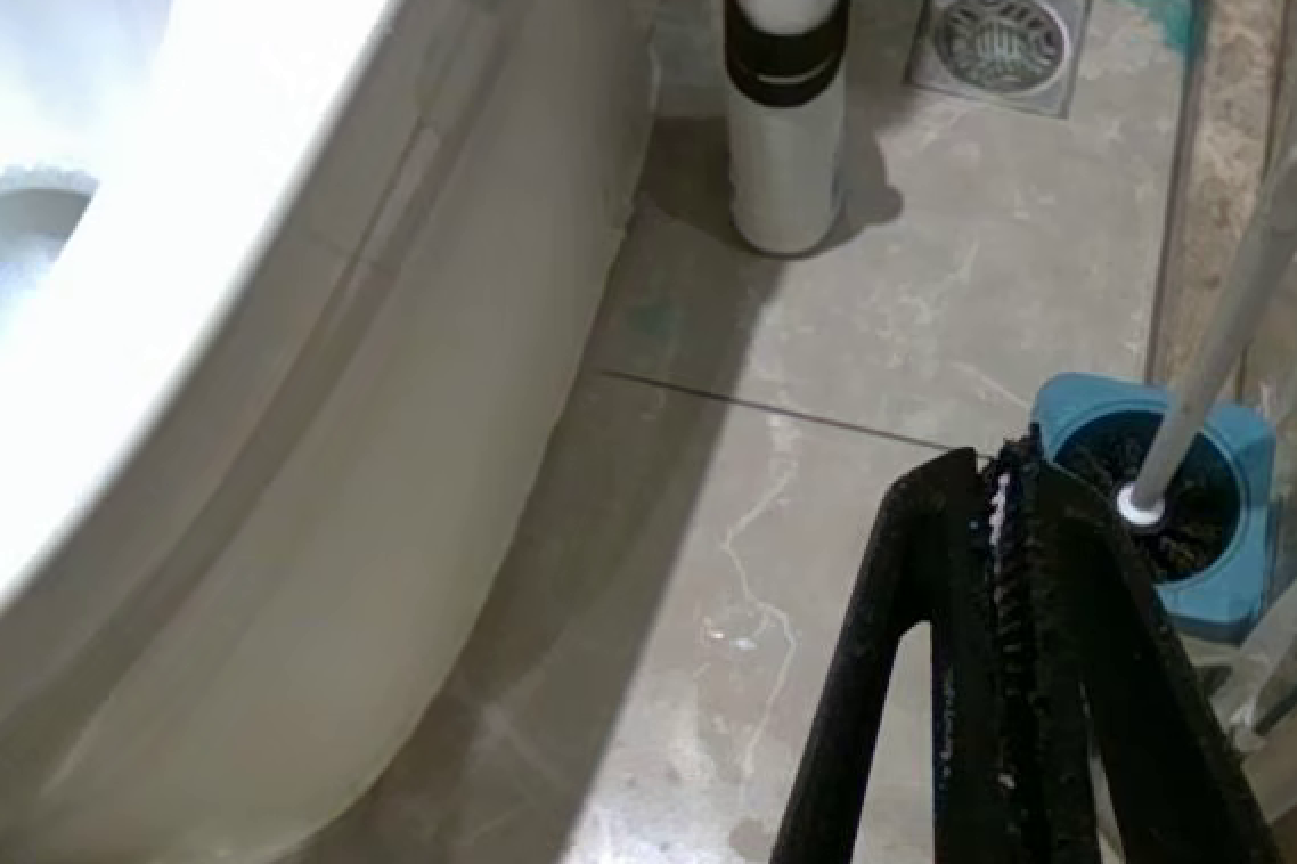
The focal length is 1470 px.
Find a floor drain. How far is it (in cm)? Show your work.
Pixel: (994, 44)
Edge pixels: (922, 24), (1074, 54)
Size in the image = sqrt((1074 - 922)^2 + (54 - 24)^2) = 155 px
Actual size ≈ 9.6 cm
Distance = focal length * actual size / size in the image = 1470 * 9.6 / 155 = 91.0 cm
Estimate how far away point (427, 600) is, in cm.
69.4
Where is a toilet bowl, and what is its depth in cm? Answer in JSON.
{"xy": [12, 112], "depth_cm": 55.0}
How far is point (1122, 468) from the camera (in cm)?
61.9
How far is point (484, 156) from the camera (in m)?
0.607
